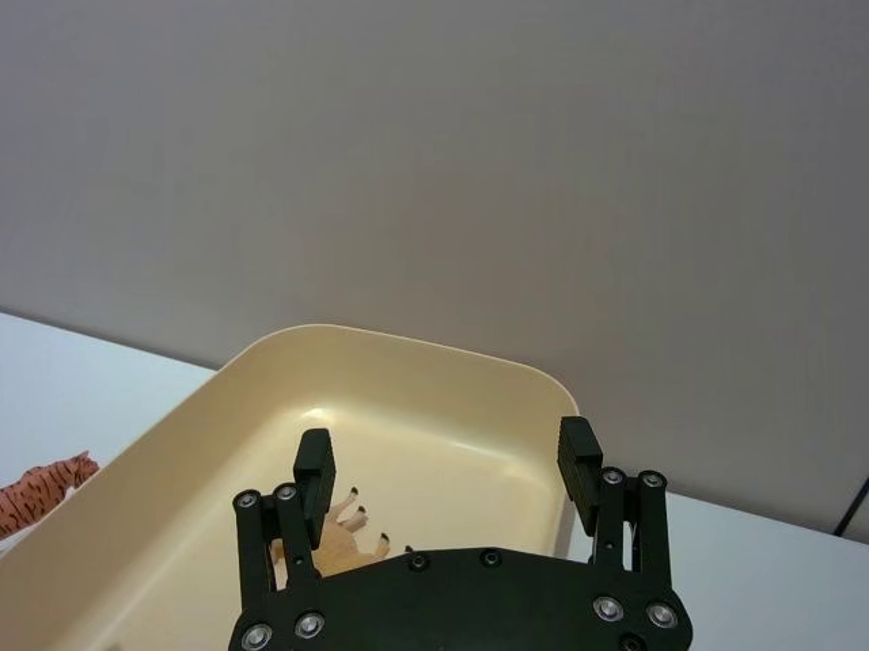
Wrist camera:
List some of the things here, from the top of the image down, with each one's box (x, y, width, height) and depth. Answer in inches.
beige plastic bin: [0, 326, 577, 325], 16.4 in
orange tiger figurine: [0, 450, 99, 90], 13.3 in
orange tiger figurine: [272, 487, 118, 96], 13.7 in

